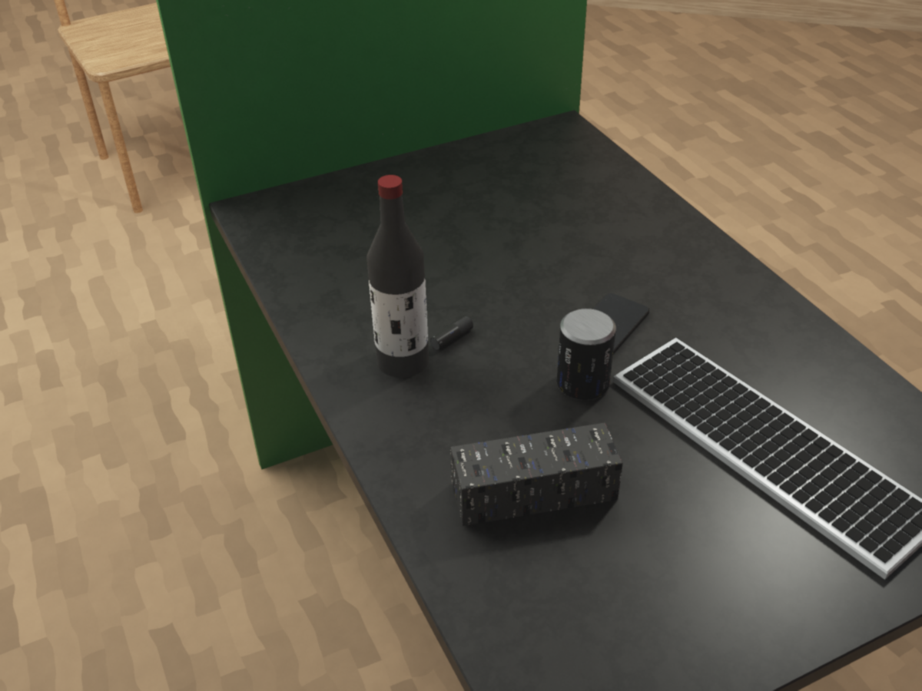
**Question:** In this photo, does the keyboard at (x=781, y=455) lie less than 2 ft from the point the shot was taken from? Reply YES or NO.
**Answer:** NO

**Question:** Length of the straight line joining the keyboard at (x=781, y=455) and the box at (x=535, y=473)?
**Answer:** approx. 1.1 ft

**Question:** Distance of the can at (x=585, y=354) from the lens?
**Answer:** approx. 4.3 ft

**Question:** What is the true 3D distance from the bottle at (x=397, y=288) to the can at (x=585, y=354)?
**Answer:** approx. 0.9 ft

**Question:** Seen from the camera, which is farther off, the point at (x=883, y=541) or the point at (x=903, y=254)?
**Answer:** the point at (x=903, y=254)

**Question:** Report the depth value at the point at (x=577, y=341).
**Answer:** approx. 4.2 ft

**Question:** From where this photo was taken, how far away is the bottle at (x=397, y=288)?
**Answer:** approx. 4.3 ft

